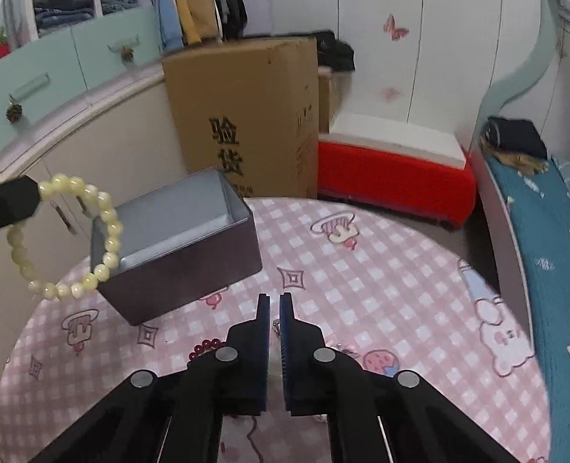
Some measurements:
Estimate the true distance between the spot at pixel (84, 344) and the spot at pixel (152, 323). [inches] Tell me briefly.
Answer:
My estimate is 3.3 inches.
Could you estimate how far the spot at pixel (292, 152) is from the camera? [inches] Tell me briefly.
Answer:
About 33.1 inches from the camera.
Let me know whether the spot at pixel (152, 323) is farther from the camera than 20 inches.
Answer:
nope
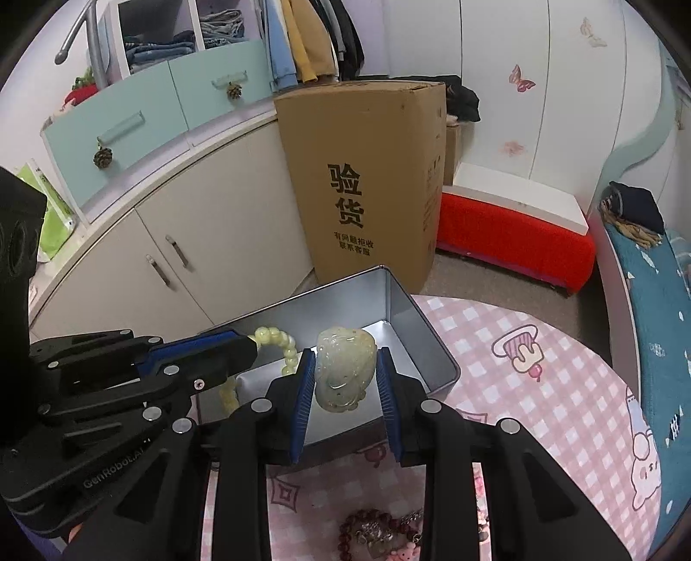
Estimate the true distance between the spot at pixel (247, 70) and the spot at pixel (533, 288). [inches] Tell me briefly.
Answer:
My estimate is 57.9 inches.
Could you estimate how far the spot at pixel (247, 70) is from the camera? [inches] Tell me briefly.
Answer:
About 23.7 inches from the camera.
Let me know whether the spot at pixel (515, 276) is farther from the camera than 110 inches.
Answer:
nope
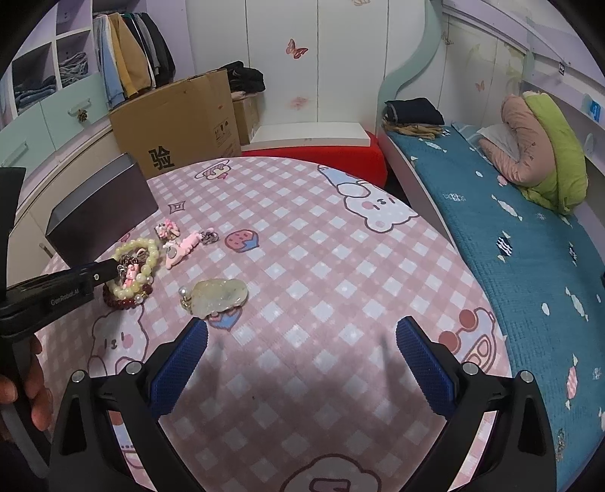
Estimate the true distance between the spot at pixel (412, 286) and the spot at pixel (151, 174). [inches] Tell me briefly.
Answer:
My estimate is 40.7 inches.
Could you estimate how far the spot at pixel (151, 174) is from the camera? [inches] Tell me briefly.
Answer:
About 31.4 inches from the camera.
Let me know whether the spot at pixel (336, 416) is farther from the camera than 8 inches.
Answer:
nope
